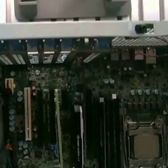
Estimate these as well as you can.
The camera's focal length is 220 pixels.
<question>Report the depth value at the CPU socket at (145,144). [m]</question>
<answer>0.386</answer>
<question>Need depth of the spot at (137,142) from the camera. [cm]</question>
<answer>38.4</answer>
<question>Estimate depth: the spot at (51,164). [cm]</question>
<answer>36.0</answer>
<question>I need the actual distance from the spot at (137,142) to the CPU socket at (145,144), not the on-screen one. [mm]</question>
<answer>15</answer>
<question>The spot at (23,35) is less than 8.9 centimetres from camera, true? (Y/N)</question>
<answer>N</answer>
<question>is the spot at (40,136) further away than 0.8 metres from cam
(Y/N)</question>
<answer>N</answer>
